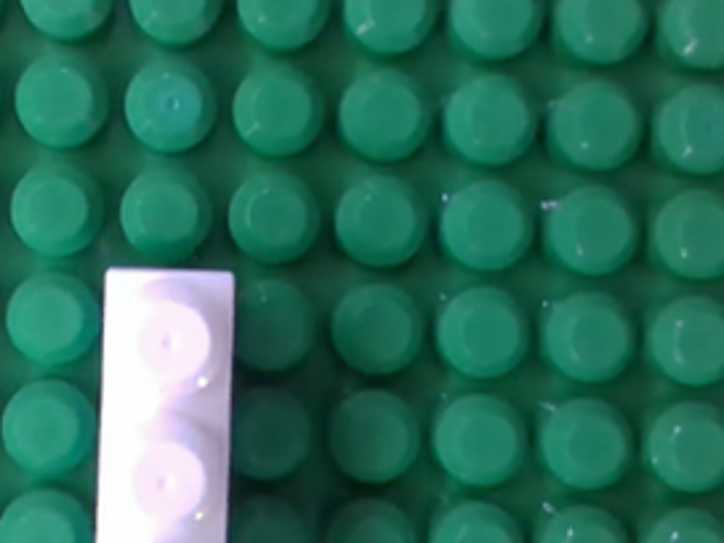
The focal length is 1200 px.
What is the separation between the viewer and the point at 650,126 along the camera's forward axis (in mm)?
377

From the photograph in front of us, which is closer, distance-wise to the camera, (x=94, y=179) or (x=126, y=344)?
(x=126, y=344)

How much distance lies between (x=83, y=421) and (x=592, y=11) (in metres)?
0.192

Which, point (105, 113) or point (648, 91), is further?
point (648, 91)

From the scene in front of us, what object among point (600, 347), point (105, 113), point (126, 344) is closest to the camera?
point (126, 344)

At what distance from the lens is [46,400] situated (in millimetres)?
336

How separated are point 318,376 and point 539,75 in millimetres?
112

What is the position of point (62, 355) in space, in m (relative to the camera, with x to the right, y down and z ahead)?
(-0.085, 0.024, 0.337)

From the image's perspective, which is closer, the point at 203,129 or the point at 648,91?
the point at 203,129

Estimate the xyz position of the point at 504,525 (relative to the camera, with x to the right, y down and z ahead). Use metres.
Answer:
(0.041, 0.075, 0.364)

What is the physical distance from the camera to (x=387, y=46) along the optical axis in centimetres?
35.5

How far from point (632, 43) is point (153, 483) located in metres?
0.201

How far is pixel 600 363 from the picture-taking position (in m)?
0.368

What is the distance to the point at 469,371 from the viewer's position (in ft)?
1.182

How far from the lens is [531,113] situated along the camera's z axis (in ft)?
1.190

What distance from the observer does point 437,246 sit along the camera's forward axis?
364 millimetres

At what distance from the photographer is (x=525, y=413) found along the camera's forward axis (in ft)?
1.217

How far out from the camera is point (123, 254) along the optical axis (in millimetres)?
345

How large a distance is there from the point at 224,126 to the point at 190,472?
12.1cm

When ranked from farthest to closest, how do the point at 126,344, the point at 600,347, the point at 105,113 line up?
the point at 600,347 → the point at 105,113 → the point at 126,344

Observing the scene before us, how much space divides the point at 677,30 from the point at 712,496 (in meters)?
0.141

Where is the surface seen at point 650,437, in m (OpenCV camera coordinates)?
(0.085, 0.049, 0.375)

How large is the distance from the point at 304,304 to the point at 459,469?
0.218ft
